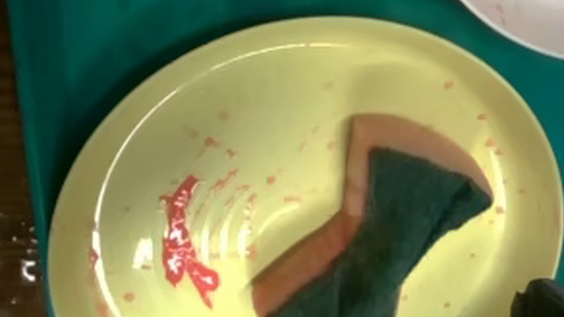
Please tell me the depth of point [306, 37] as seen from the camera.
8.2 inches.
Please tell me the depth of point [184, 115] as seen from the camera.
8.6 inches.
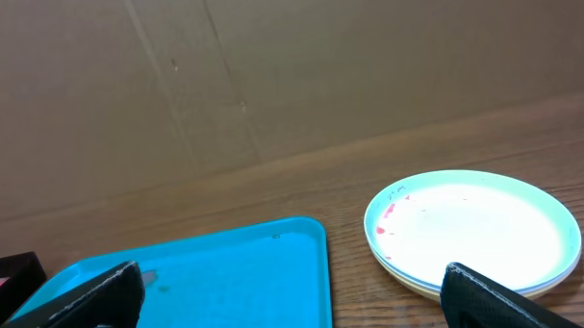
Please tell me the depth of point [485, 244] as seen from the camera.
12.1 inches.
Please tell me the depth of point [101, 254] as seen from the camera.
20.0 inches.
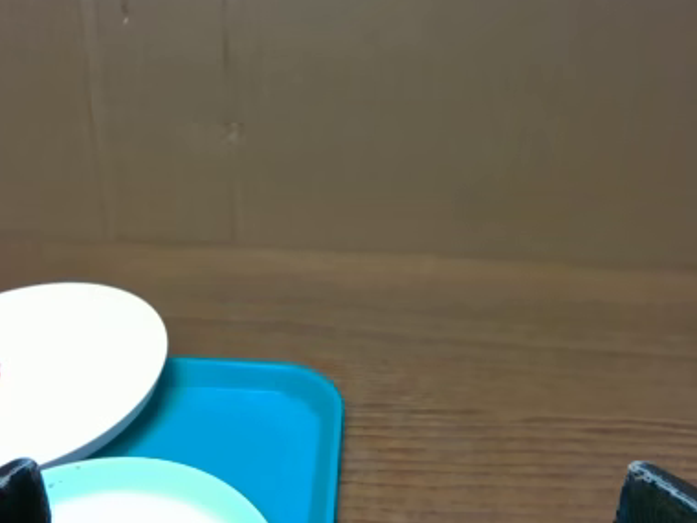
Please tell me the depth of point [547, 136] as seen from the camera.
22.5 inches.
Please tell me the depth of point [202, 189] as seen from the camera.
24.5 inches.
